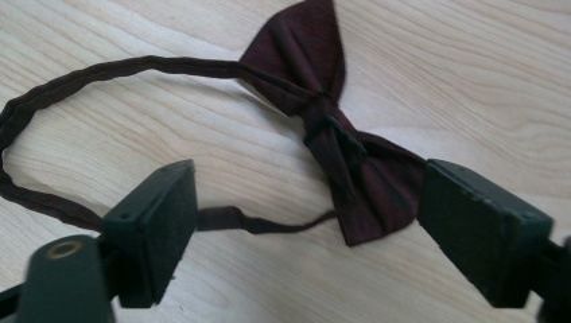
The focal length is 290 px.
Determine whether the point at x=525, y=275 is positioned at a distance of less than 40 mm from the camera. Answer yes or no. No
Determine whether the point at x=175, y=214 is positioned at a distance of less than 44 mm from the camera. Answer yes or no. No
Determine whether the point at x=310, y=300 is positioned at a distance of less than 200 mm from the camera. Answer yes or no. Yes
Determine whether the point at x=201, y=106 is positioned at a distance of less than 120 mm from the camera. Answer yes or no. No
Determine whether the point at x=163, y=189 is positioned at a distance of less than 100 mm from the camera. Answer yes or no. Yes
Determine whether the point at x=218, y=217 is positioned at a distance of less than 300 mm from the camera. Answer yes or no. Yes
